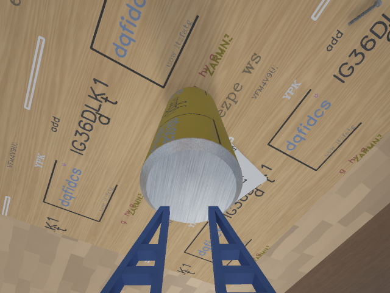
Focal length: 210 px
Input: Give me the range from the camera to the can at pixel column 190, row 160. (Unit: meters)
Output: About 0.098 m from the camera.
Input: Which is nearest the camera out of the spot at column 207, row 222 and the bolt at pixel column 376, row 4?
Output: That would be the bolt at pixel column 376, row 4.
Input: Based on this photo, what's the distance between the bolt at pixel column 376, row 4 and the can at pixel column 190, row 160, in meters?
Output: Close to 0.221 m.
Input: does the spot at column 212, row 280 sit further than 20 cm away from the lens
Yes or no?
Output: yes
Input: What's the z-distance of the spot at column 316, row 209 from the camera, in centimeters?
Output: It's about 28.9 cm away.
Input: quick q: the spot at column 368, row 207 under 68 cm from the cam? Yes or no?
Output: yes
